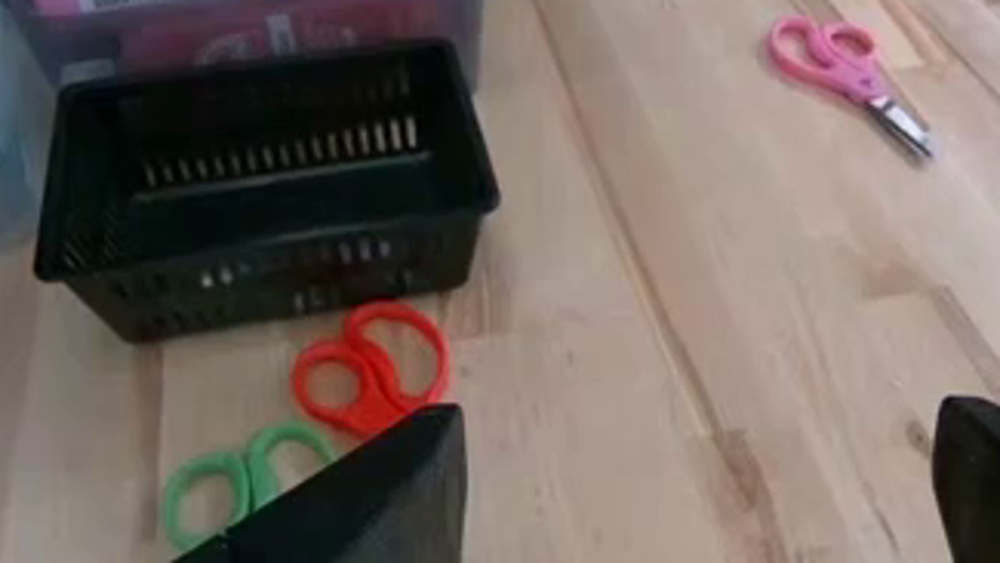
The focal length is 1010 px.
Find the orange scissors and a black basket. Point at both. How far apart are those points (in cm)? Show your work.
Orange scissors: pixel (349, 349), depth ≈ 36.8 cm
Black basket: pixel (269, 186), depth ≈ 43.4 cm
Difference in the image plane ≈ 8.5 cm
Depth difference = 43.4 - 36.8 = 6.6 cm
Total distance = sqrt(difference in the image plane^2 + depth difference^2) = sqrt(8.5^2 + 6.6^2) = 10.8 cm
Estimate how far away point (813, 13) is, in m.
0.555
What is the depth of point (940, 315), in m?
0.400
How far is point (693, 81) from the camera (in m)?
0.506
